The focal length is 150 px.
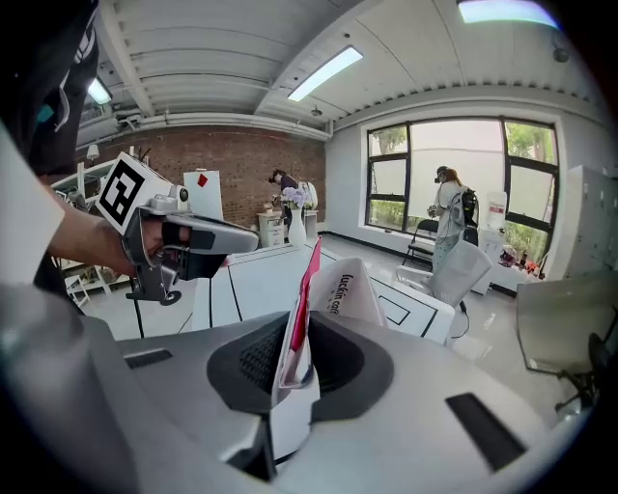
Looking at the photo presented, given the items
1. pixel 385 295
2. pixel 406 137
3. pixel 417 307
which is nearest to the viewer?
pixel 417 307

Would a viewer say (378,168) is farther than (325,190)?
No

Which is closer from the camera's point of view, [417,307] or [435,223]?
[417,307]

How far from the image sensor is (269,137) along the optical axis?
262.9cm

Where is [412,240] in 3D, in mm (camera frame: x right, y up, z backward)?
(1710, 15, -2056)

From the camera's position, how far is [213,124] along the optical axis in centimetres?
197.2

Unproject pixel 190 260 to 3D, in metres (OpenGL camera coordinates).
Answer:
(-0.161, -0.027, -0.169)

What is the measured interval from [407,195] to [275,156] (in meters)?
2.794

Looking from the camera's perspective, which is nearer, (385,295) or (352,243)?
(385,295)

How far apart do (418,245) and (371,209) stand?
1.524 metres

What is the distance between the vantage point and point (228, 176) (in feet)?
7.996

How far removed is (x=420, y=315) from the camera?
0.971 ft

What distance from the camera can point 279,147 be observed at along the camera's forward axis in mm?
2804

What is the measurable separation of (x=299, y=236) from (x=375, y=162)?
3.060 meters

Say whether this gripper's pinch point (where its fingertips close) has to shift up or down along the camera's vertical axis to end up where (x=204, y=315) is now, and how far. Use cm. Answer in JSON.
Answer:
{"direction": "down", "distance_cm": 14.5}

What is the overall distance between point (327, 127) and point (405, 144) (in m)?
1.810

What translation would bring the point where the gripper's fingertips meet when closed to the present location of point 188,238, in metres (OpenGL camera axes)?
(-0.115, 0.056, -0.020)

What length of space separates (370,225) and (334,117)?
8.668 feet

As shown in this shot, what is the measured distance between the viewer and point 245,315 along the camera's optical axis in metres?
0.329

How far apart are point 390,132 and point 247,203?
3.285 meters

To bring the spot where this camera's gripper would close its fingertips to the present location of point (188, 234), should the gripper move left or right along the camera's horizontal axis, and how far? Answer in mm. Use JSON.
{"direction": "left", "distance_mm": 115}

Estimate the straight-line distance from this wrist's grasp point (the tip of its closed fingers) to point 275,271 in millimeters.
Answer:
458

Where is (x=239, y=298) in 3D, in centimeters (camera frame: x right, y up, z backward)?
(-19.8, -16.8, -39.1)

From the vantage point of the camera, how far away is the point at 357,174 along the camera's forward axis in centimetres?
293.0

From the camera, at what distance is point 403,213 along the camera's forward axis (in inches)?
101.13

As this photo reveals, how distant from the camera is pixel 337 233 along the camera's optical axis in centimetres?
380.7

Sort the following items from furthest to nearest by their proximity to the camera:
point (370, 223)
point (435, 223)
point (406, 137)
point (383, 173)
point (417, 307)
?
point (370, 223), point (383, 173), point (406, 137), point (435, 223), point (417, 307)
